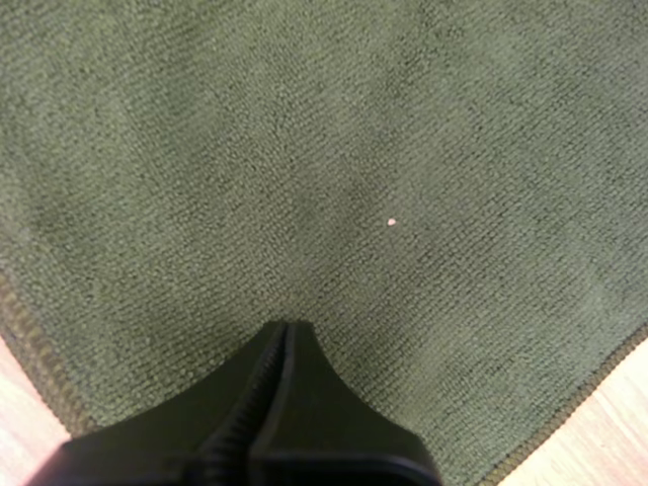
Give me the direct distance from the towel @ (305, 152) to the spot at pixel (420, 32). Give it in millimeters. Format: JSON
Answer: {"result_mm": 66}
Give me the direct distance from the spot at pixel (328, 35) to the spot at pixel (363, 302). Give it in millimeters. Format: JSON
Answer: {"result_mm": 108}
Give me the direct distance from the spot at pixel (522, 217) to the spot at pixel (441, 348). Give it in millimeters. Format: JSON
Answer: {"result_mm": 67}
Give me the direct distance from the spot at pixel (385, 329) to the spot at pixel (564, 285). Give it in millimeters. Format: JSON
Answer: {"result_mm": 83}
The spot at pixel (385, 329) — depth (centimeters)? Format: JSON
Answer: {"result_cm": 15.9}
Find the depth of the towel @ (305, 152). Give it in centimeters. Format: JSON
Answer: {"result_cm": 15.7}
